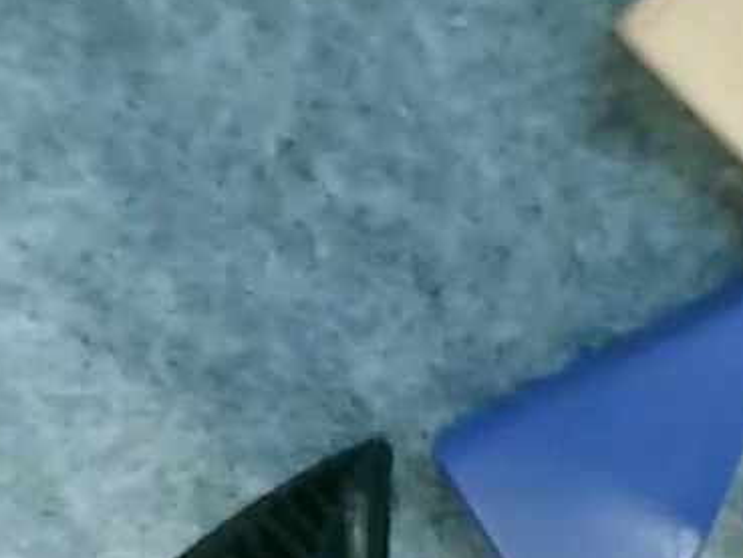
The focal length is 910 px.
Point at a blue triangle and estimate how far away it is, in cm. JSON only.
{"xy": [590, 474], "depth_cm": 10.6}
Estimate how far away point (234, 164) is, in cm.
10.5
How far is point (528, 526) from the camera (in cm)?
10.8
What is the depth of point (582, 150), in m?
0.102
